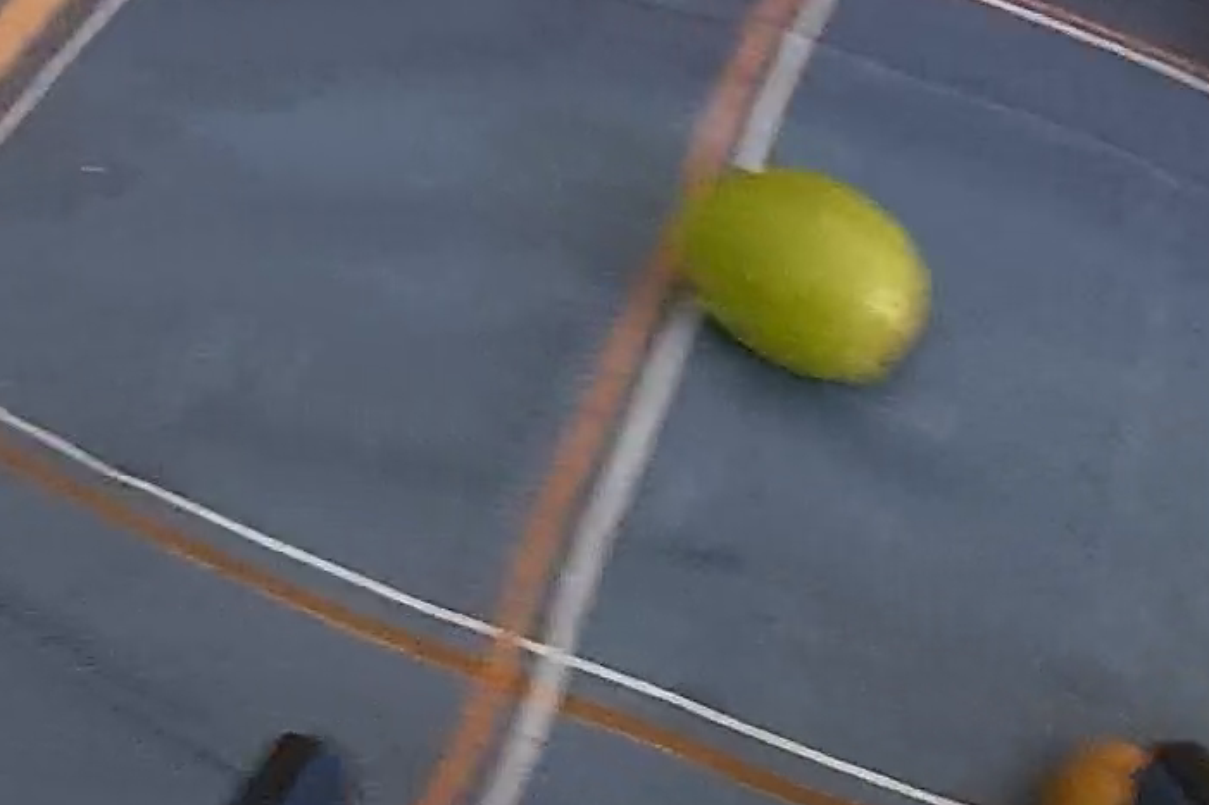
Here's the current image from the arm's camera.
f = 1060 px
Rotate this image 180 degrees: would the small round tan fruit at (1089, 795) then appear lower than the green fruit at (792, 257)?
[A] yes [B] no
[B]
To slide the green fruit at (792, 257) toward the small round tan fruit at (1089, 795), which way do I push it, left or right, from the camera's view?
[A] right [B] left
[A]
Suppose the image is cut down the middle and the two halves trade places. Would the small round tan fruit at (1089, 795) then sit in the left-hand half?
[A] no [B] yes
[B]
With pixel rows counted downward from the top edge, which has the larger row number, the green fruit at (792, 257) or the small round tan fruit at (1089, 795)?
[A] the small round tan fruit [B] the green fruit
[A]
